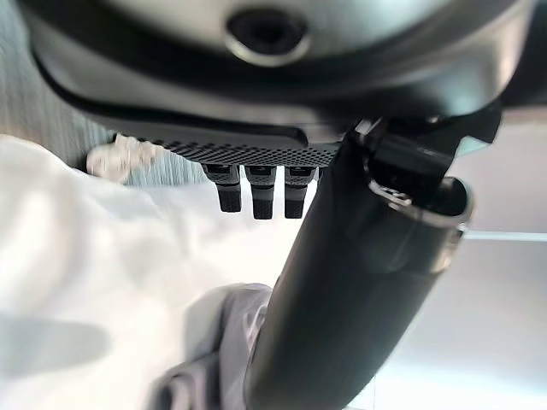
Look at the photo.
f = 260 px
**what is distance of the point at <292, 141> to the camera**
0.064 m.

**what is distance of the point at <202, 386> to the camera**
0.184 m.

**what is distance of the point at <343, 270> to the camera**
0.053 m.

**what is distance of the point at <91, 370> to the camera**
0.144 m.

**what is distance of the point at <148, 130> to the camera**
0.061 m.

